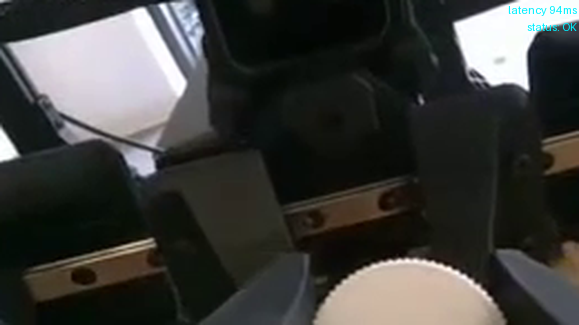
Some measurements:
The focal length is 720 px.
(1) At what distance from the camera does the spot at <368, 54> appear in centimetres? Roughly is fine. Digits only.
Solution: 18
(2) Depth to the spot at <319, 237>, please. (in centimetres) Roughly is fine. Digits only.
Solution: 18
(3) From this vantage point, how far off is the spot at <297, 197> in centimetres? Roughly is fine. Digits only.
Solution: 18
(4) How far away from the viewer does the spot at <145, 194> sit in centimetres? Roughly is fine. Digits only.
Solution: 17
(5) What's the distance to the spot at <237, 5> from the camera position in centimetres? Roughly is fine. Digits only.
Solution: 17
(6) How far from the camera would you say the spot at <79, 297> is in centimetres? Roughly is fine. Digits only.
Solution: 19
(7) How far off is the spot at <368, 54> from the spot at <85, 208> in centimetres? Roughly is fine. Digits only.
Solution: 8
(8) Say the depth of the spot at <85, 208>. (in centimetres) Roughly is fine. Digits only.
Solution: 18
